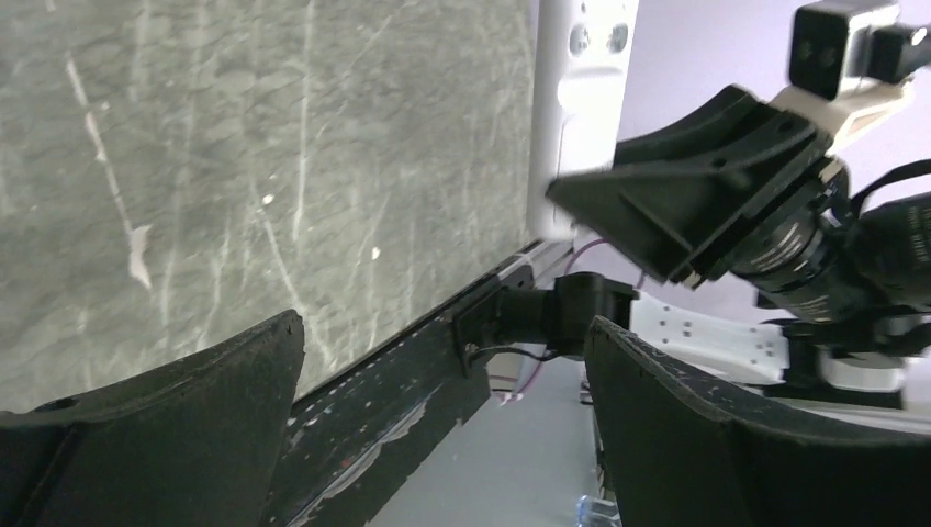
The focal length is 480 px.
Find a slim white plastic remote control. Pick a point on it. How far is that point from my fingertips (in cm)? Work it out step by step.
Where the fingertips would meet: pixel (444, 322), depth ≈ 14.9 cm
Slim white plastic remote control: pixel (583, 26), depth ≈ 20.1 cm
Ahead = object depth − fingertip depth = 20.1 − 14.9 = 5.2 cm
Right of the fingertips ≈ 5.7 cm
Down from the fingertips ≈ -11.9 cm
Straight-line distance = √(ahead² + right² + down²) = √(5.2² + 5.7² + (-11.9)²) = 14.2 cm
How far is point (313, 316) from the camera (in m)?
0.33
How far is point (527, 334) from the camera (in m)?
0.52
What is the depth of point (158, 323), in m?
0.25
